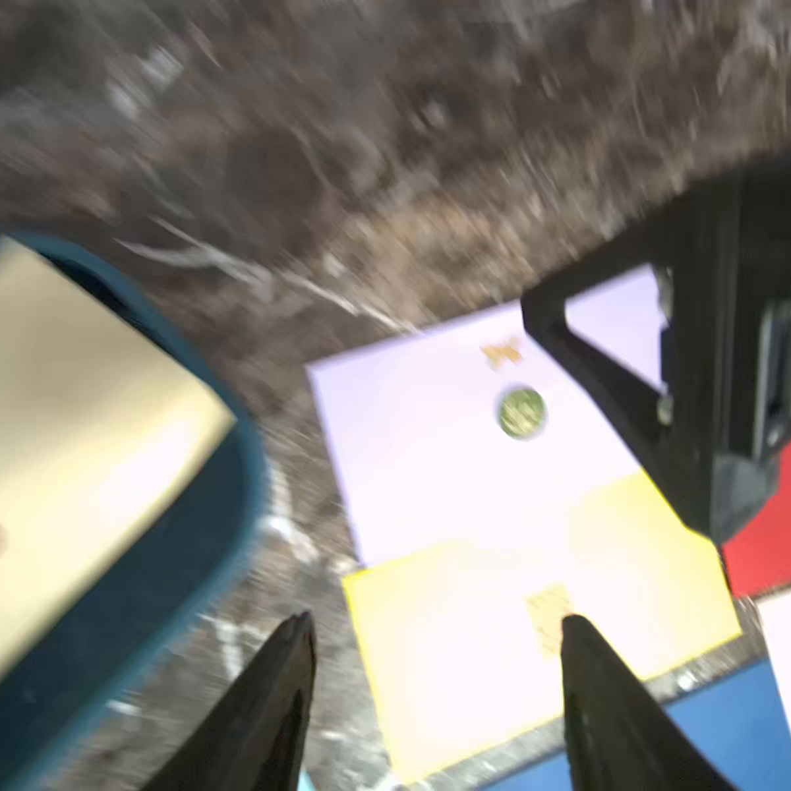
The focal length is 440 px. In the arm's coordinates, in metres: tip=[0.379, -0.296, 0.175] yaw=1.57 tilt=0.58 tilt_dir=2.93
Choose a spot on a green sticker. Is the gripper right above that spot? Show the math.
Green sticker: at (523, 410)
Spot straight below the gripper: (389, 509)
Error right in the image ≈ 0.080 m
Error up in the image ≈ 0.053 m
Image right, in the arm's axes = (cos(yaw), sin(yaw)) = (cos(1.57), sin(1.57)) = (0.001, 1.000)
Image up, in the arm's axes = (-sin(yaw), cos(yaw)) = (-1.000, 0.001)
Move = error right × image right + error up × image up = 0.080 × (0.001, 1.000) + 0.053 × (-1.000, 0.001) = (-0.053, 0.080) m
New position = tip + move = (0.379, -0.296) + (-0.053, 0.080) = (0.326, -0.216) m
Distance to move = √((-0.053)² + 0.080²) = 0.096 m
Lined up (within 0.02 m)? 0.096 ≥ 0.02, so no
